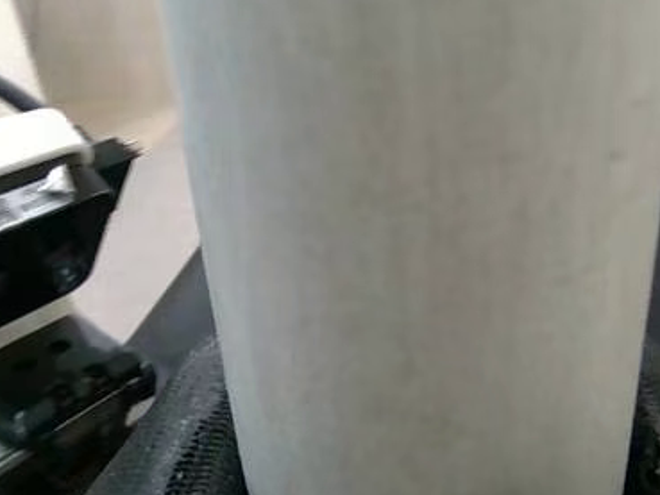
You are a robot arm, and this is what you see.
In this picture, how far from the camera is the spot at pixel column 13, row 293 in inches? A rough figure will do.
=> 7
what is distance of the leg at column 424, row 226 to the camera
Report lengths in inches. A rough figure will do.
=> 2
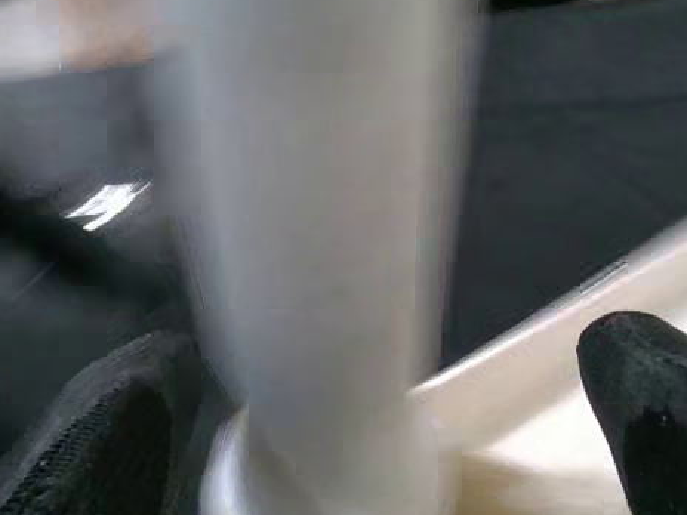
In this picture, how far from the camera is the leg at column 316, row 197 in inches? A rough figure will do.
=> 3
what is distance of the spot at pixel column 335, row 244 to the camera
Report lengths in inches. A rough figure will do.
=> 3
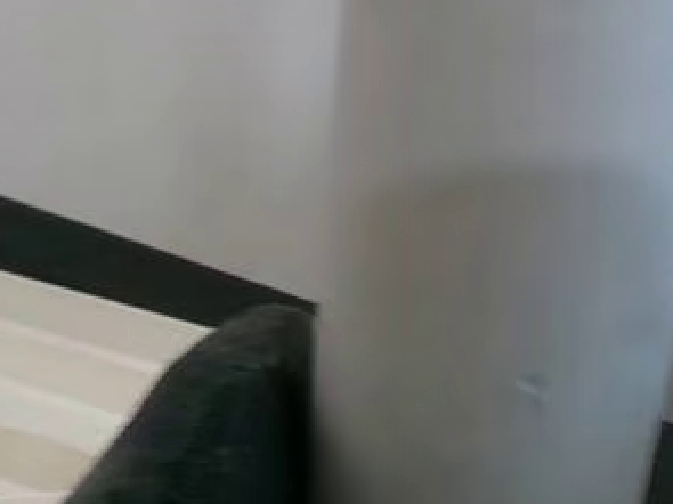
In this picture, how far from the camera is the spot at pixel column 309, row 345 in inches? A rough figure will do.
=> 3
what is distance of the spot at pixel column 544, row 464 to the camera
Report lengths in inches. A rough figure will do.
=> 3
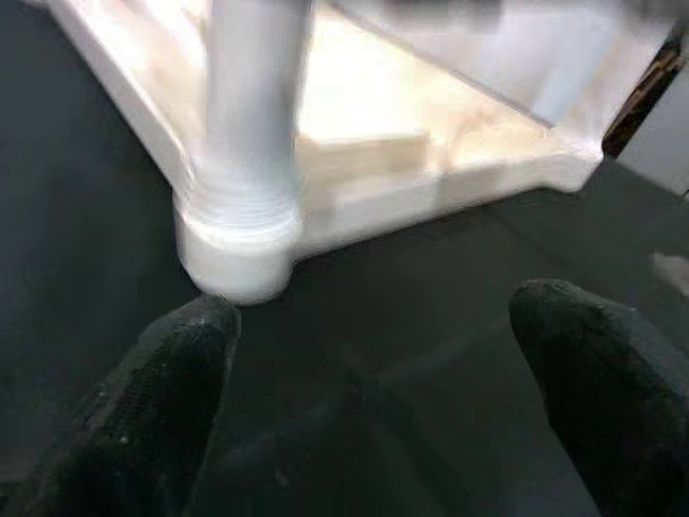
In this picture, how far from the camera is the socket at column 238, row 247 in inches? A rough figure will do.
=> 7
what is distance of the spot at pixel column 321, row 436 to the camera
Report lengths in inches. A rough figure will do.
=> 6
